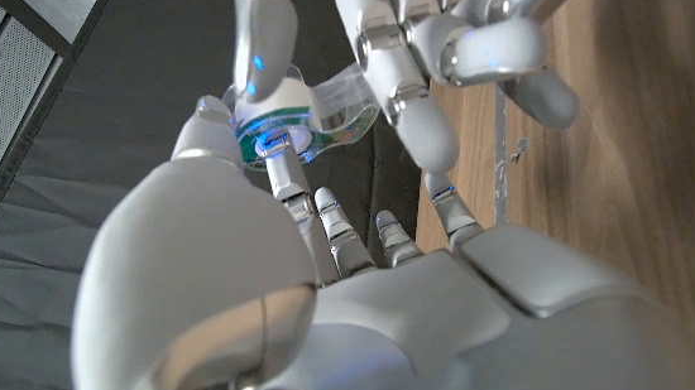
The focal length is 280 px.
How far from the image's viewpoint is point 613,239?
0.541ft

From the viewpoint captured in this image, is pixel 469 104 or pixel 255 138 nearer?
pixel 255 138

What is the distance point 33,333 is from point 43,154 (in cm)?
33.6

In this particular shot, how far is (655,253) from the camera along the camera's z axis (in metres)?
0.144

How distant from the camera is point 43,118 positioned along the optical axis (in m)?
0.571

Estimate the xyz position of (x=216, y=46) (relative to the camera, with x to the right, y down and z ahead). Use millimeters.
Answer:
(-327, -340, 676)

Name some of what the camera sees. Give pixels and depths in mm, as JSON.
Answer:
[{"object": "tape roll", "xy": [301, 114], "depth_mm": 128}]

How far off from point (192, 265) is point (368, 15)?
0.115 meters

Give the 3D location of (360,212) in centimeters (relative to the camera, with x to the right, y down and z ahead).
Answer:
(2.4, 3.3, 57.5)

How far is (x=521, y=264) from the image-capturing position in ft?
0.217

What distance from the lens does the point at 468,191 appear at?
1.145 feet

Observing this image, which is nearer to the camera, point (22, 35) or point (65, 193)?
point (65, 193)

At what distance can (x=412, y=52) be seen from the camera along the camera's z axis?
12.0 centimetres

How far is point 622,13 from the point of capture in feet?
0.606

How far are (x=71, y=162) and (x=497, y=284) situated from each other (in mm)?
787

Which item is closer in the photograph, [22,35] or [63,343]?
[63,343]

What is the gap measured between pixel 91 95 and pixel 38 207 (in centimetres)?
25.5

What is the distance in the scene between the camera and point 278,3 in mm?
107
